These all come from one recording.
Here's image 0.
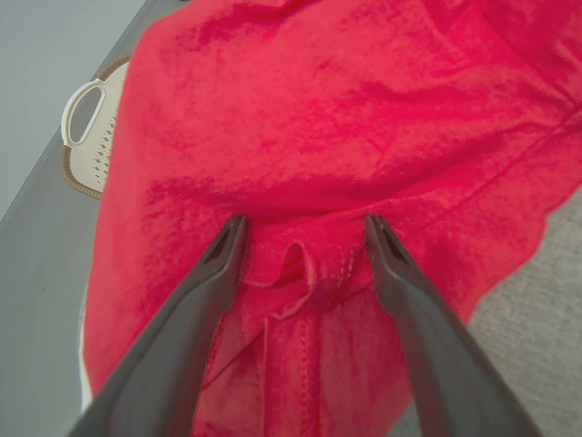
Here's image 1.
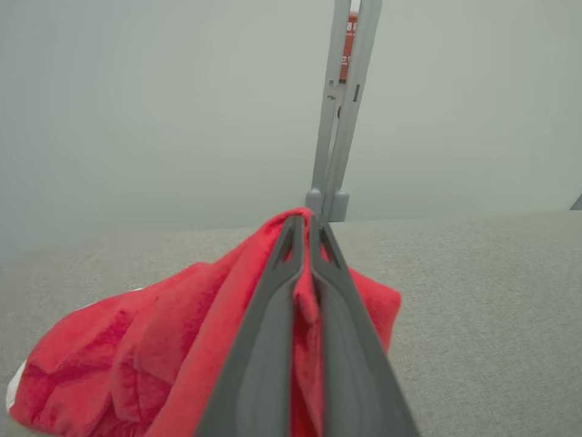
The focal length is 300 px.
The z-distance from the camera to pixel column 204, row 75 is 21.4 inches.
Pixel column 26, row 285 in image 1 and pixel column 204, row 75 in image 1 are 16.8 inches apart.
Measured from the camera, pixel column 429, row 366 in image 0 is 2.4 inches away.
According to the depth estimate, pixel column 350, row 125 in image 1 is 25.8 inches from the camera.
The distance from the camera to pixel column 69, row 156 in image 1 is 23.1 inches.
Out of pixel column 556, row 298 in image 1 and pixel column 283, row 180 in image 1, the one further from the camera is pixel column 283, row 180 in image 1.
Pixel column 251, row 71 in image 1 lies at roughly 21.9 inches from the camera.
